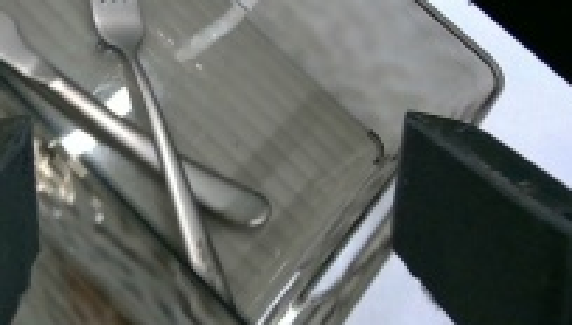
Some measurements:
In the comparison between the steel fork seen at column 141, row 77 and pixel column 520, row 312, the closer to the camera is pixel column 520, row 312.
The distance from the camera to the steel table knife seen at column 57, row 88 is 243mm.
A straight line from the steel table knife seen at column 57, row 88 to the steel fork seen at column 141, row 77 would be 39mm long.
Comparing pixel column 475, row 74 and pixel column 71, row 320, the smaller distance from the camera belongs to pixel column 71, row 320.
